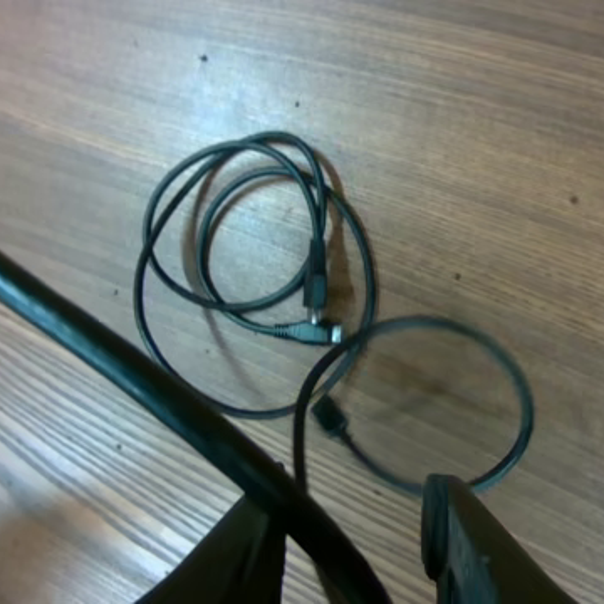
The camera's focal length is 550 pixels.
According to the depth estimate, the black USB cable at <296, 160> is 0.359 m from the camera.
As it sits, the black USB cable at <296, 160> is 0.020 m tall.
